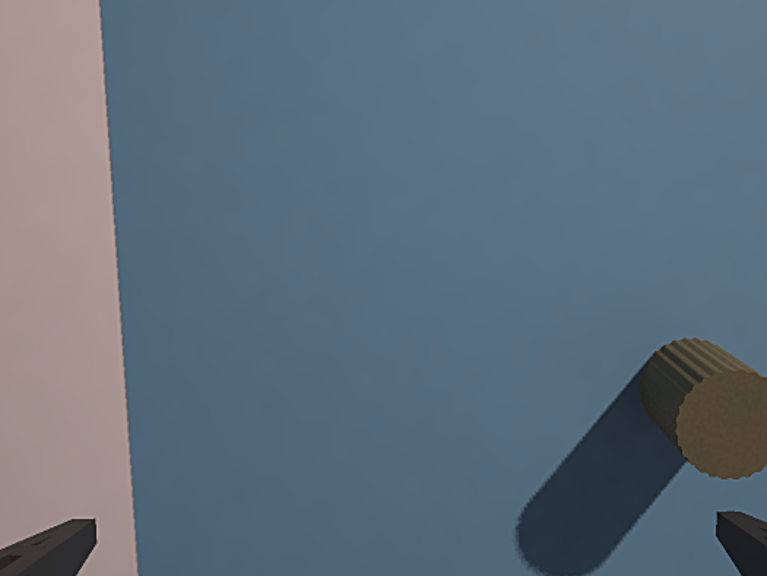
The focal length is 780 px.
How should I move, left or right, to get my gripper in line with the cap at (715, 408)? right
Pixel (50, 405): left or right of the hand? left
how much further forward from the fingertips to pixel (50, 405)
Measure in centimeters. 3.3 cm
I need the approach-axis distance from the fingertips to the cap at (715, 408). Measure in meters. 0.007 m
